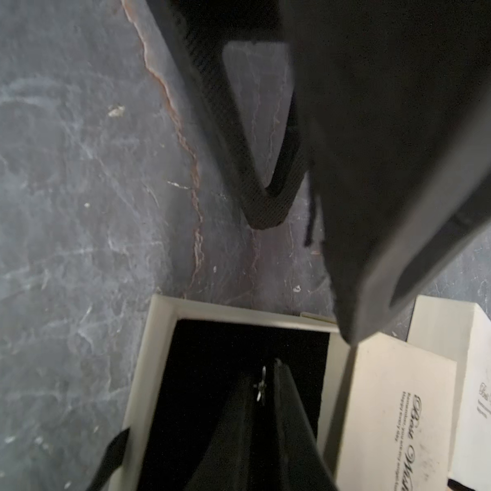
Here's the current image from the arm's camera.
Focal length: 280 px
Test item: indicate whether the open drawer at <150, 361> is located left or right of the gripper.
left
